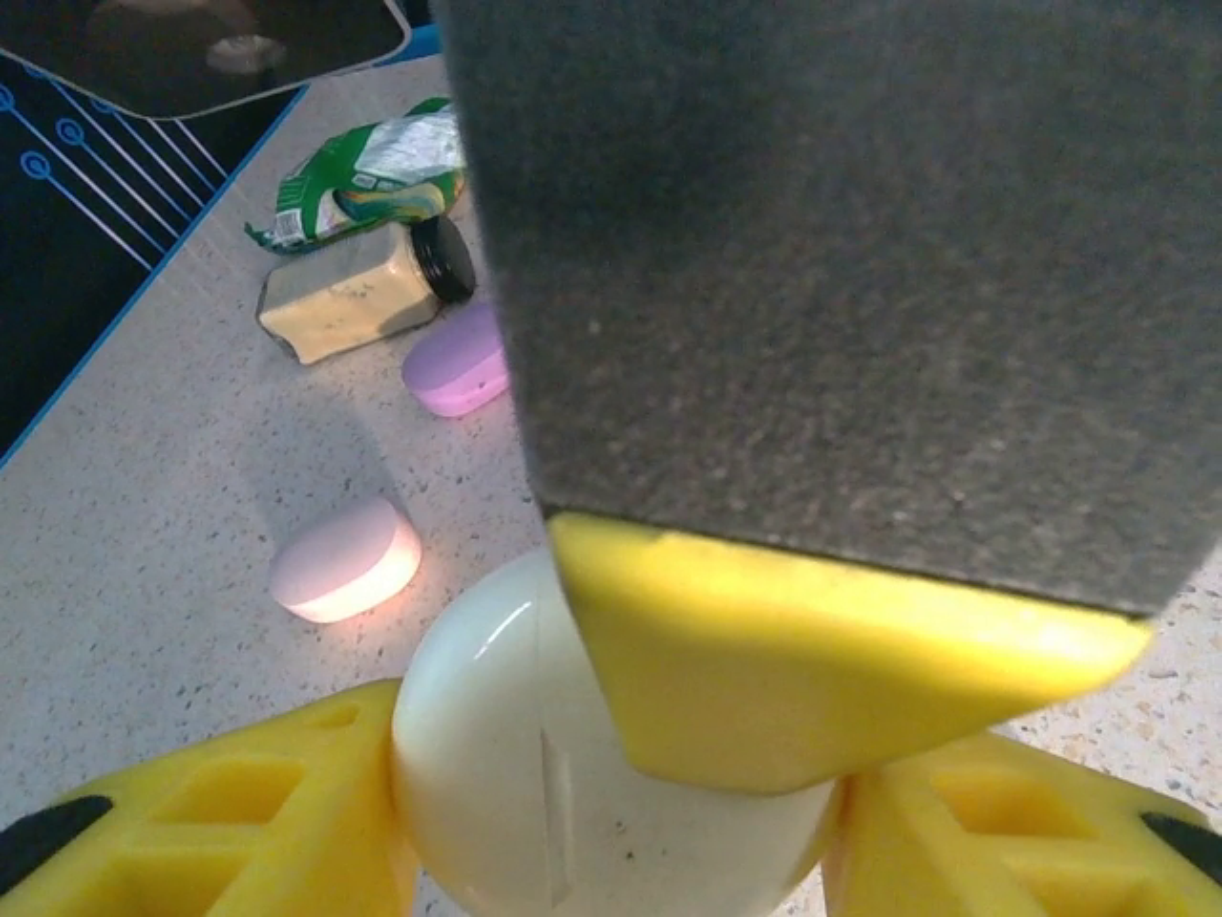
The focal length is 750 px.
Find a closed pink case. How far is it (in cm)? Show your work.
Pixel: (348, 560)
Endpoints: (277, 602), (413, 528)
Size in the image = √((413 - 277)² + (602 - 528)²) = 155 px
Real size ≈ 5.8 cm
Depth = focal length · real size / size in the image = 750 · 5.8 / 155 = 28.1 cm
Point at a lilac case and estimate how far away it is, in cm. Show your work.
Pixel: (455, 367)
Endpoints: (437, 327), (484, 404)
Size in the image = √((484 - 437)² + (404 - 327)²) = 90 px
Real size ≈ 4.3 cm
Depth = focal length · real size / size in the image = 750 · 4.3 / 90 = 35.8 cm
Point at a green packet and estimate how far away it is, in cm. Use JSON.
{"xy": [373, 169], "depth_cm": 44.6}
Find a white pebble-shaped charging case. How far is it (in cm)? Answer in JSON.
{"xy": [505, 736], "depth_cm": 7.0}
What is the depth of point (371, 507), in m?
0.29
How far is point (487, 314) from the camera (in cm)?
33.9
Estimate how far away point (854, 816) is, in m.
0.07
